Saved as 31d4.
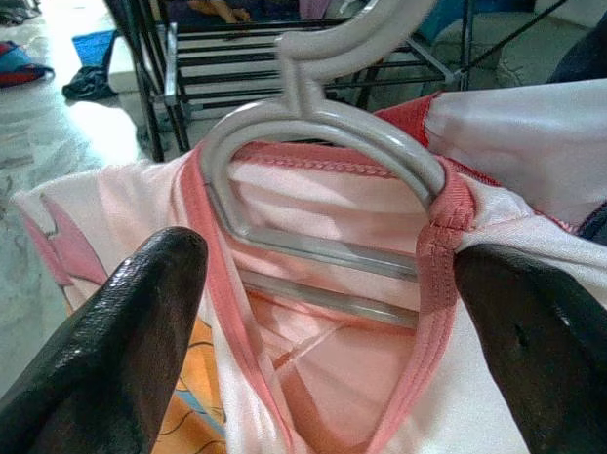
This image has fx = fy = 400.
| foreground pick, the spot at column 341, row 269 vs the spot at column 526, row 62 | spot at column 341, row 269 |
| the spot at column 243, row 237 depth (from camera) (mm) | 153 |
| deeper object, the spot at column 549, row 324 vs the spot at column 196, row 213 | spot at column 196, row 213 |
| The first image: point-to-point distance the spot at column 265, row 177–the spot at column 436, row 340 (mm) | 77 |
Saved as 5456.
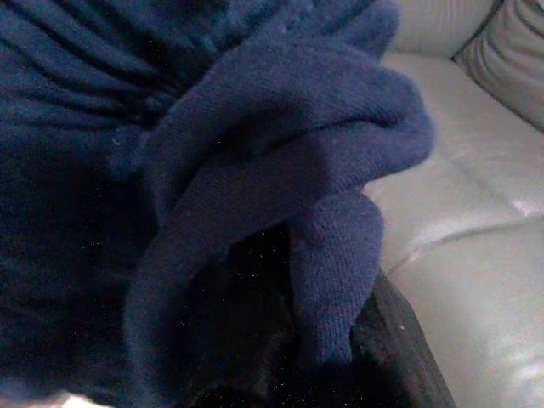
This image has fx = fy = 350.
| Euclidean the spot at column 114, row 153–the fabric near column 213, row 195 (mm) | 41 |
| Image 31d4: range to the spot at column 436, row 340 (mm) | 115 |
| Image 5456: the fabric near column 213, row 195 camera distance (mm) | 66 |
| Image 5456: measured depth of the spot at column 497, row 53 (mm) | 722 |
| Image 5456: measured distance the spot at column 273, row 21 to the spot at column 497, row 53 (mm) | 856 |
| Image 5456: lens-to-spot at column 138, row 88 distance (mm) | 85 |
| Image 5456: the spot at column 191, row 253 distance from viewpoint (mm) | 68 |
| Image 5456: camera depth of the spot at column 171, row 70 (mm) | 81 |
